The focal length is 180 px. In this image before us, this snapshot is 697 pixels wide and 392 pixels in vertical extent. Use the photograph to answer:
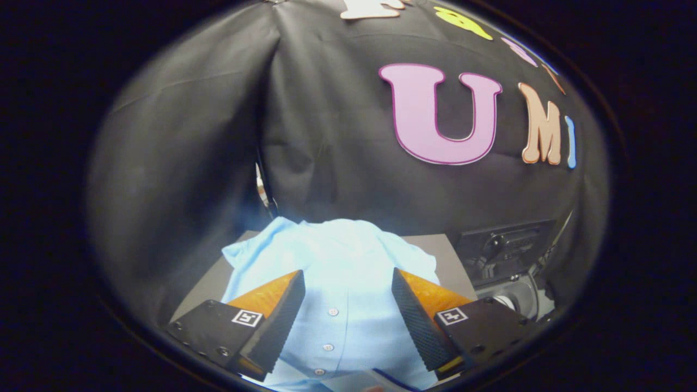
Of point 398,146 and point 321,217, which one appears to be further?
point 321,217

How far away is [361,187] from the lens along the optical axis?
451mm

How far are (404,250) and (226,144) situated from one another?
39.2 cm

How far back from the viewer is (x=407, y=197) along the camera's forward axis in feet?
1.47

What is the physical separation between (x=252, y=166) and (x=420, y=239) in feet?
1.33

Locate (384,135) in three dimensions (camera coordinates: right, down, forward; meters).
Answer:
(0.074, -0.178, 0.379)

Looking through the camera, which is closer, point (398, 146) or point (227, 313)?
point (227, 313)

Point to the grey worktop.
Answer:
(209, 280)

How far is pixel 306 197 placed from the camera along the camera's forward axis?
46.3 centimetres

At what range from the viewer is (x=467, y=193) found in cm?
41.4

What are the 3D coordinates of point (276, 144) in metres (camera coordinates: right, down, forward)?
(-0.193, -0.173, 0.403)

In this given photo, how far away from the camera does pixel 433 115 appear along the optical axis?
0.33 m

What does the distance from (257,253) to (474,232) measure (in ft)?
1.92

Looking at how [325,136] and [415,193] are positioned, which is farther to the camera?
[415,193]

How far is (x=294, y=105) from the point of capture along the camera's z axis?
354 millimetres

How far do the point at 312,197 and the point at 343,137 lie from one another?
0.644 feet

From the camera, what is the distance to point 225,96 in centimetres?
22.5

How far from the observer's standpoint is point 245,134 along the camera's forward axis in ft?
1.09
